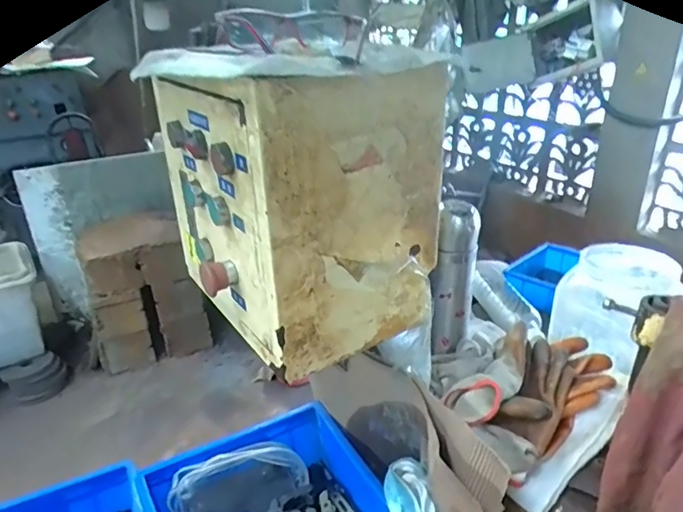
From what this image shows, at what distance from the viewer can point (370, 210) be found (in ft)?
1.60

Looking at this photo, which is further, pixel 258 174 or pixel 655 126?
pixel 655 126

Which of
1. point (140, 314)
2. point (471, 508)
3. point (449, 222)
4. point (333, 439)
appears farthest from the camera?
point (140, 314)

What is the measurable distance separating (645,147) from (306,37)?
237.3 centimetres

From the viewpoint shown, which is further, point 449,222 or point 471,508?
point 449,222

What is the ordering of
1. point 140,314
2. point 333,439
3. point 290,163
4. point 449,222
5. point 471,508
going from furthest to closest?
point 140,314 > point 333,439 > point 449,222 > point 471,508 > point 290,163

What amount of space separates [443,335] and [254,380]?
1.54 metres

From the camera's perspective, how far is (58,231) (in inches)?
98.51

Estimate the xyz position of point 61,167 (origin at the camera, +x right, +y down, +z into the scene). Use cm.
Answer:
(-114.9, -36.2, 207.1)

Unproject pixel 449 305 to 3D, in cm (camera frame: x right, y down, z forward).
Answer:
(14.4, 6.6, 67.1)

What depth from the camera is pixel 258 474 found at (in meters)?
0.82

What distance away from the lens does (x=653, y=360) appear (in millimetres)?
465

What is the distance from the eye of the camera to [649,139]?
2.37 meters

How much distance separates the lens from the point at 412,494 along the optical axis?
653 mm

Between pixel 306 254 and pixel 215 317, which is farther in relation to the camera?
pixel 215 317

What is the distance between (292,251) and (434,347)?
32.2 cm

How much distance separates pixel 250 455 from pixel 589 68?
8.182 ft

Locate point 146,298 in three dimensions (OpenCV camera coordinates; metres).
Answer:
(-0.834, 0.183, 2.157)

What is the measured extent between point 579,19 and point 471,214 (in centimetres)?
231.3

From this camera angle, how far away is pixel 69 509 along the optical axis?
730 millimetres

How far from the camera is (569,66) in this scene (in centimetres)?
256.6

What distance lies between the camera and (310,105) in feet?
1.34

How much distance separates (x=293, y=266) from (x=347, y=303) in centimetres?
8.4
